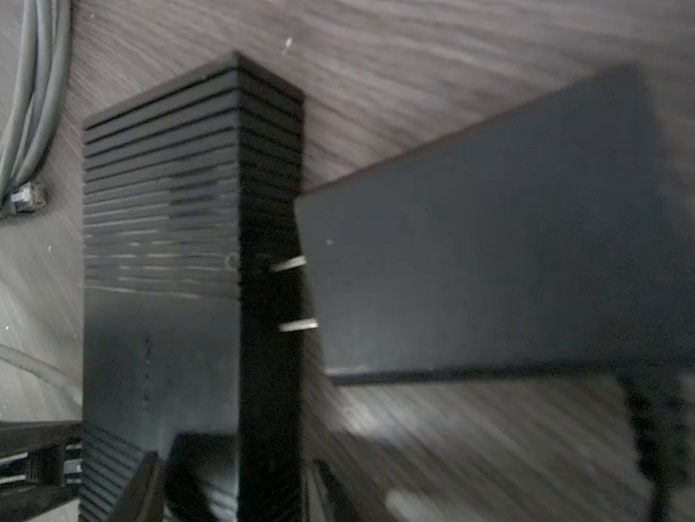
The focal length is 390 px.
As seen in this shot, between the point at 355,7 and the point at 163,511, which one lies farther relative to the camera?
the point at 355,7

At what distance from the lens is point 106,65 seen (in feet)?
0.476

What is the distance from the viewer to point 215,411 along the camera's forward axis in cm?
8.1

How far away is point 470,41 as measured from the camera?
0.088m

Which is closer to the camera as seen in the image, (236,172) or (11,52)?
(236,172)

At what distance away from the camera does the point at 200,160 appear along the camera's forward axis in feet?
0.274

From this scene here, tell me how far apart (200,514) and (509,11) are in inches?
4.58

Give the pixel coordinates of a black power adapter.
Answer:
(503, 266)

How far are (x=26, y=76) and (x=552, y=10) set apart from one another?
213 millimetres

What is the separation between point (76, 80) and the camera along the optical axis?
15.6cm

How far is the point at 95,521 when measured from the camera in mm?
100

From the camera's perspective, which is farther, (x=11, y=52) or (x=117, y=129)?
(x=11, y=52)

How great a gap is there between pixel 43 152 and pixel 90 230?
11.2 cm

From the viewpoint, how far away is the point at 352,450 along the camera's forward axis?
0.097 m

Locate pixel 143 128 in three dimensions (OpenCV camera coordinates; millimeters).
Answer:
(-53, -33, 92)

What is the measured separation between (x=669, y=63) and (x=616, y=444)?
5.7cm

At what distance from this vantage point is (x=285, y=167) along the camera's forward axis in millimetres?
93

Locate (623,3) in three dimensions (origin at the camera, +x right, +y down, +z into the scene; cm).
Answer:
(4.3, -4.0, 7.9)
